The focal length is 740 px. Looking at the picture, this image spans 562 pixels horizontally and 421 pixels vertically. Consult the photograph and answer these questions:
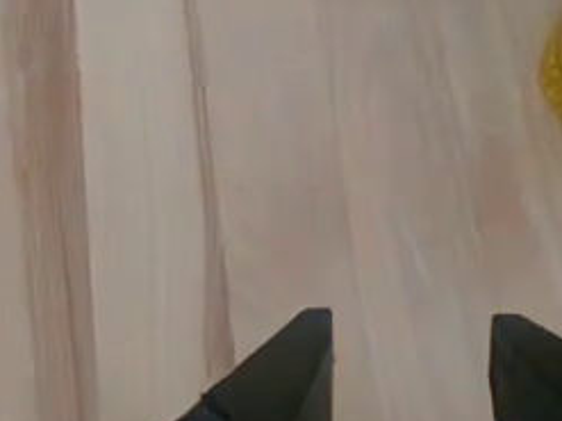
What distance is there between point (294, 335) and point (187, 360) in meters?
0.168

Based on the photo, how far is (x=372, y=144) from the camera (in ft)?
0.894

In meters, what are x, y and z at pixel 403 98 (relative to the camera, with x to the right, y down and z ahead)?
(0.047, -0.043, 0.277)

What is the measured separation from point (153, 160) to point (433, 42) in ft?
0.383

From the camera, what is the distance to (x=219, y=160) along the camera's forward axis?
10.74 inches

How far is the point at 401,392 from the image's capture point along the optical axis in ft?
0.815

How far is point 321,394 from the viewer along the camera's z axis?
0.084m

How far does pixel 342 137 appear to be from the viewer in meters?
0.274

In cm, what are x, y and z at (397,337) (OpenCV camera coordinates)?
(4.1, 4.4, 25.3)

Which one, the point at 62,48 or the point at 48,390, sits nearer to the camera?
the point at 48,390

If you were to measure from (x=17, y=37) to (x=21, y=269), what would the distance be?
91mm

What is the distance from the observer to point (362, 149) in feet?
0.893

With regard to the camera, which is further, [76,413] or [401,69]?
[401,69]

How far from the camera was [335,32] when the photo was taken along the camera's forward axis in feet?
0.935

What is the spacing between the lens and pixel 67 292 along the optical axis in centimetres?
26.2

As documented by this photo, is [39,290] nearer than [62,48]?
Yes

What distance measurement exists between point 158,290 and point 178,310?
1.0 cm

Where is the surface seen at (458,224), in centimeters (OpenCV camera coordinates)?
(6.5, 0.5, 26.3)

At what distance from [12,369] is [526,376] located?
212 millimetres

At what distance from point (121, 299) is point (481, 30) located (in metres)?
0.170

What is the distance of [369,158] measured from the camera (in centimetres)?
27.1
